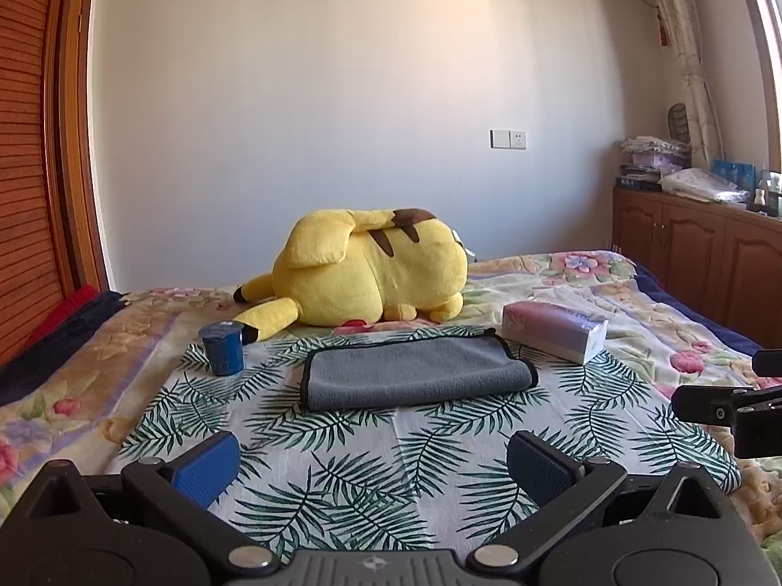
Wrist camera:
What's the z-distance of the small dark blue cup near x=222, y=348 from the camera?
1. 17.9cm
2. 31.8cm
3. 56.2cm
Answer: 3
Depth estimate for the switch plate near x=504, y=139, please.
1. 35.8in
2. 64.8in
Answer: 2
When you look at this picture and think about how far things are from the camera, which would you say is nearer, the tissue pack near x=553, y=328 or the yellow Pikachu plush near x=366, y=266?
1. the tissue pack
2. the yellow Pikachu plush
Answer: 1
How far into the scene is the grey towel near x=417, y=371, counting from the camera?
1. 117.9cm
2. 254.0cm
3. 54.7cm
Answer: 3
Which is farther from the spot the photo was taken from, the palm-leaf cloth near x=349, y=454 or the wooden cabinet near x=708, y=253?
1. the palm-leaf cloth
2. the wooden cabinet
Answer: 2
